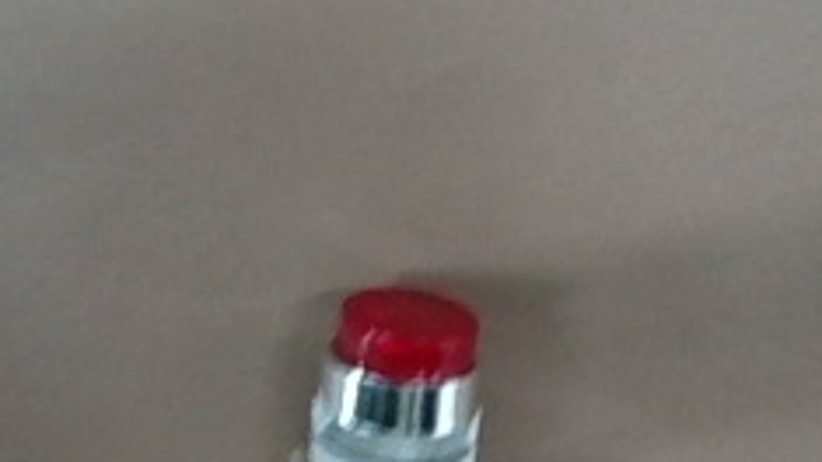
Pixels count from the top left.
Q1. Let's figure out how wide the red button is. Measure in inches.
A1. 0.8 inches

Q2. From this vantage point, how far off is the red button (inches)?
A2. 8.5 inches

